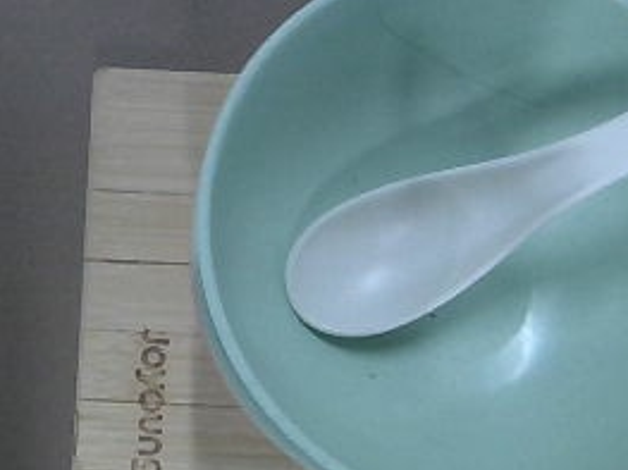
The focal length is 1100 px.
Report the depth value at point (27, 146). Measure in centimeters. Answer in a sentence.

Point (27, 146) is at a depth of 36.1 centimeters.

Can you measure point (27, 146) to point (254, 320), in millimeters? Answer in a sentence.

Point (27, 146) and point (254, 320) sit about 124 millimeters from each other.

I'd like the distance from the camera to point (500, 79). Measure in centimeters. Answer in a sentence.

The depth of point (500, 79) is 30.9 centimeters.

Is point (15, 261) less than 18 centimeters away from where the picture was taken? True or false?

False.

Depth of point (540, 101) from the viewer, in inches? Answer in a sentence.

Measured from the camera, point (540, 101) is 12.2 inches away.

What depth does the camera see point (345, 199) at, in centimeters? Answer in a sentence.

The estimated depth of point (345, 199) from the camera is 31.6 centimeters.

